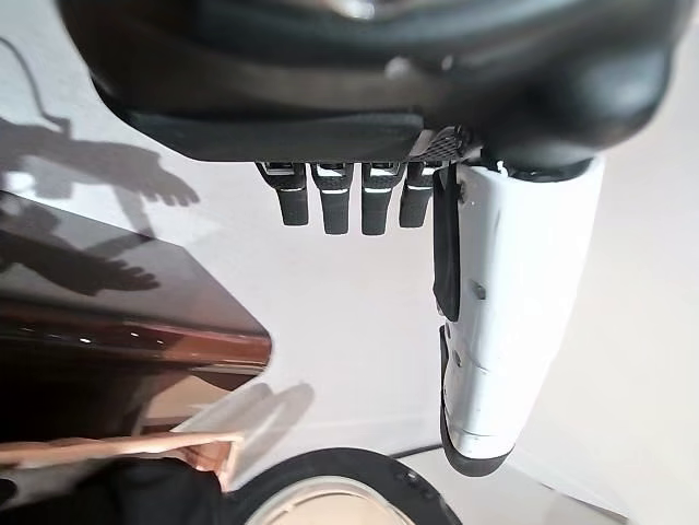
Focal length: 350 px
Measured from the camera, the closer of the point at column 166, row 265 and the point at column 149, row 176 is the point at column 166, row 265.
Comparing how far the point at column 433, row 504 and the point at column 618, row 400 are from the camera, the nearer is the point at column 433, row 504.
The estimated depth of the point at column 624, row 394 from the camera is 122.0 cm.
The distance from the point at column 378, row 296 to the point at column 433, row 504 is 59.4 cm.
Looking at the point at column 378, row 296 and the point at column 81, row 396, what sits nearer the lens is the point at column 81, row 396.
